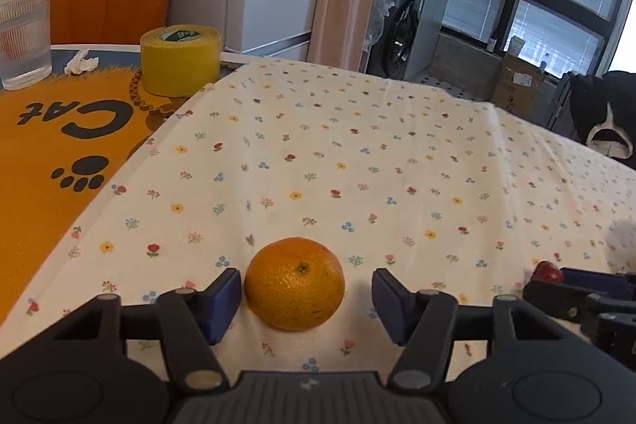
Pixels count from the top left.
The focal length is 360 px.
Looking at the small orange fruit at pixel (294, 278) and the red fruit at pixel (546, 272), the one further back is the red fruit.
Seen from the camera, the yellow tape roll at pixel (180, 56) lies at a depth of eleven inches.
